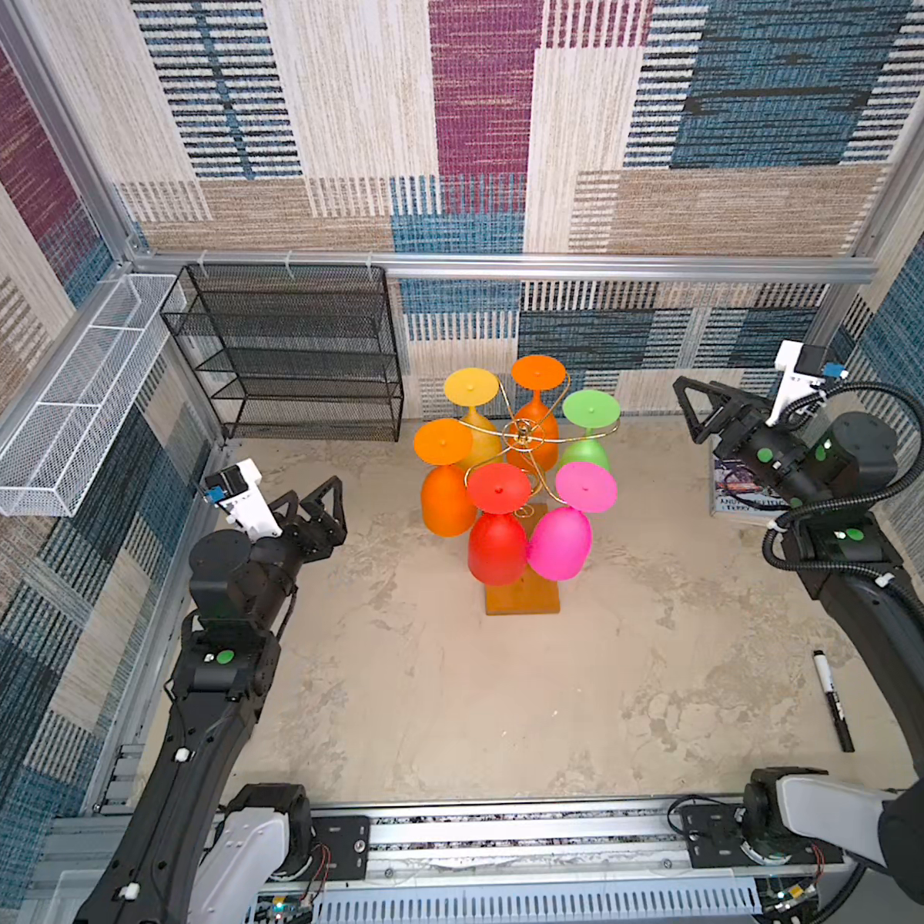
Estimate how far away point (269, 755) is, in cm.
82.8
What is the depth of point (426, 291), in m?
1.038
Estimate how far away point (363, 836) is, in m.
0.756
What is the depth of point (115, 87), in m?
0.773
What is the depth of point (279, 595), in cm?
62.7
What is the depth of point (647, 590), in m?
0.989
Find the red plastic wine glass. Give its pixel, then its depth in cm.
(497, 547), 75.8 cm
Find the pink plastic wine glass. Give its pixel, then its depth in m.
(559, 551), 0.784 m
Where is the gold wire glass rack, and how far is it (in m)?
(524, 596), 0.961 m
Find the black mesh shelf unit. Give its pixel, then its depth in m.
(277, 352), 1.126 m
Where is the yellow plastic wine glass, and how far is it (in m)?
(472, 387), 0.806 m
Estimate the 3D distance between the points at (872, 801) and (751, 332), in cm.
85.1
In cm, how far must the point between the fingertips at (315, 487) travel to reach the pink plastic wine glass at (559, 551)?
33.1
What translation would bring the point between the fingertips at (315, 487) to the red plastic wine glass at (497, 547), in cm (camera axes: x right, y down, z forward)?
23.3, 7.9, 1.5
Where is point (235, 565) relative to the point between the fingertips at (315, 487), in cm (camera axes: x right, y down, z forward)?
-1.8, 7.0, -20.3
